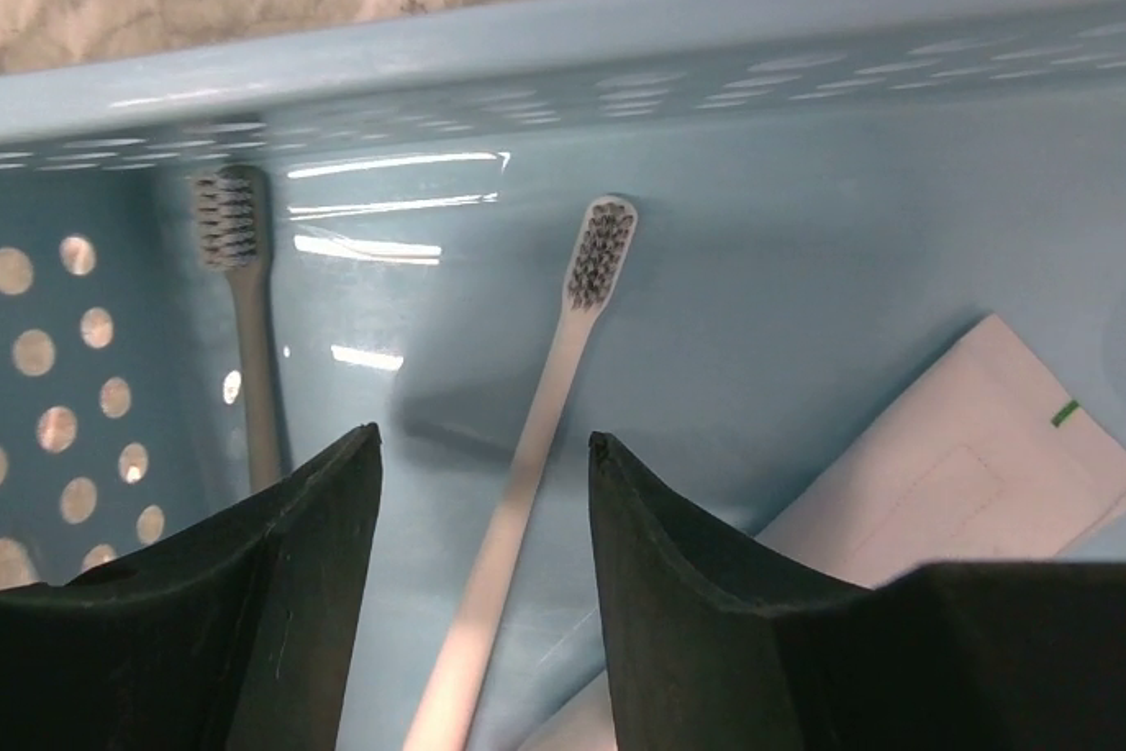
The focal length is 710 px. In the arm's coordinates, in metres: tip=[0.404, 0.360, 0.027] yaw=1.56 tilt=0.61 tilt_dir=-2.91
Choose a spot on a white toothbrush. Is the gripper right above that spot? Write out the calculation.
White toothbrush: pixel (477, 599)
Spot straight below the gripper: (488, 427)
Gap right in the image ~ -0.004 m
Gap up in the image ~ -0.045 m
Image right, in the arm's axes = (cos(yaw), sin(yaw)) = (cos(1.56), sin(1.56)) = (0.011, 1.000)
Image up, in the arm's axes = (-sin(yaw), cos(yaw)) = (-1.000, 0.011)
Move = gap right * image right + gap up * image up = -0.004 * (0.011, 1.000) + (-0.045) * (-1.000, 0.011) = (0.045, -0.004) m
Target = tip + move = (0.404, 0.360) + (0.045, -0.004) = (0.449, 0.356) m
Distance to move = sqrt(0.045**2 + (-0.004)**2) = 0.045 m
Lined up (within 0.02 m)? 0.045 >= 0.02, so no
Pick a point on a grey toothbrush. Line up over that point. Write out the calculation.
Grey toothbrush: pixel (231, 192)
Spot straight below the gripper: (488, 427)
Gap right in the image ~ -0.051 m
Gap up in the image ~ 0.050 m
Image right, in the arm's axes = (cos(yaw), sin(yaw)) = (cos(1.56), sin(1.56)) = (0.011, 1.000)
Image up, in the arm's axes = (-sin(yaw), cos(yaw)) = (-1.000, 0.011)
Move = gap right * image right + gap up * image up = -0.051 * (0.011, 1.000) + 0.050 * (-1.000, 0.011) = (-0.051, -0.050) m
Target = tip + move = (0.404, 0.360) + (-0.051, -0.050) = (0.353, 0.310) m
Distance to move = sqrt((-0.051)**2 + (-0.050)**2) = 0.071 m
Already lined up (within 0.02 m)? 0.071 >= 0.02, so no
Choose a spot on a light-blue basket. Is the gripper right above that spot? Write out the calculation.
Light-blue basket: pixel (887, 136)
Spot straight below the gripper: (488, 427)
Gap right in the image ~ 0.074 m
Gap up in the image ~ 0.061 m
Image right, in the arm's axes = (cos(yaw), sin(yaw)) = (cos(1.56), sin(1.56)) = (0.011, 1.000)
Image up, in the arm's axes = (-sin(yaw), cos(yaw)) = (-1.000, 0.011)
Move = gap right * image right + gap up * image up = 0.074 * (0.011, 1.000) + 0.061 * (-1.000, 0.011) = (-0.060, 0.075) m
Target = tip + move = (0.404, 0.360) + (-0.060, 0.075) = (0.344, 0.435) m
Distance to move = sqrt((-0.060)**2 + 0.075**2) = 0.096 m
Lined up (within 0.02 m)? 0.096 >= 0.02, so no
